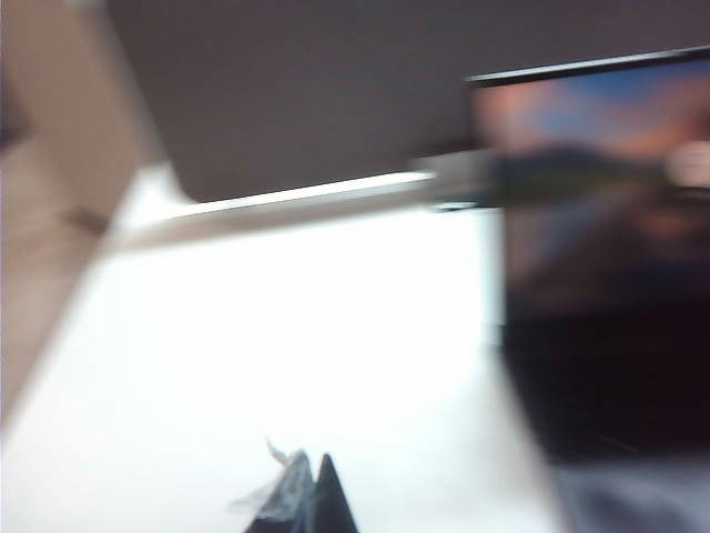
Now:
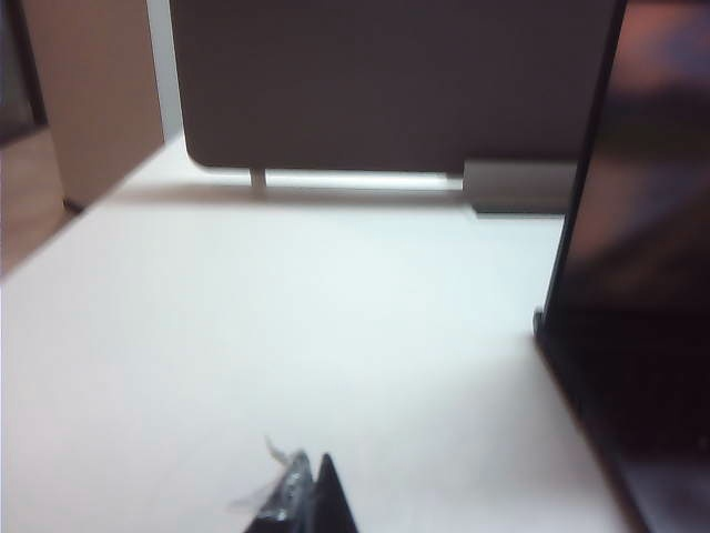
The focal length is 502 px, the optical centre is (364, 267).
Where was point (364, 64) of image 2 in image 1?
[324, 93]
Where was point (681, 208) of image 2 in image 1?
[592, 237]
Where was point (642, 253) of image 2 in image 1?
[567, 276]
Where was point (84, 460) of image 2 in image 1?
[142, 514]
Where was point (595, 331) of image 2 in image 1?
[538, 340]
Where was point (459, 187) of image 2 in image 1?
[434, 181]
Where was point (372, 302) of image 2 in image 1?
[355, 330]
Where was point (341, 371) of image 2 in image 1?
[330, 406]
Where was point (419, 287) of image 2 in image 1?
[396, 307]
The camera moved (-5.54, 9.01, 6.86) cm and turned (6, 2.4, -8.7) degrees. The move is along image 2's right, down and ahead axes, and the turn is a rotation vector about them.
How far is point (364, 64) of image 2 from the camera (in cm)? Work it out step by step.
Same point in image 1: (324, 93)
Lens distortion: small
Without the rotation = (324, 93) rotated by (-6, -2.4, 8.7) degrees = (327, 144)
Disparity in y = 144 - 64 = 80 px
Pixels from centre = 144 - 267 = -123 px
Depth = (focal length * move down - pixels from centre * move ahead) / disparity = (502 * 9.01 - (-123) * 6.86) / 80 = (4523.02 - (-843.78)) / 80 = 5366.8 / 80 = 67.1 cm
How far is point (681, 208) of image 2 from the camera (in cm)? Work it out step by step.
Same point in image 1: (592, 237)
Lens distortion: small
Without the rotation = (592, 237) rotated by (-6, -2.4, 8.7) degrees = (566, 322)
Disparity in x = 566 - 681 = -115 px
Pixels from centre = 566 - 364 = 202 px
Depth = (focal length * move right - pixels from centre * move ahead) / disparity = (502 * (-5.54) - 202 * 6.86) / (-115) = (-2781.08 - 1385.72) / (-115) = -4166.8 / (-115) = 36.2 cm
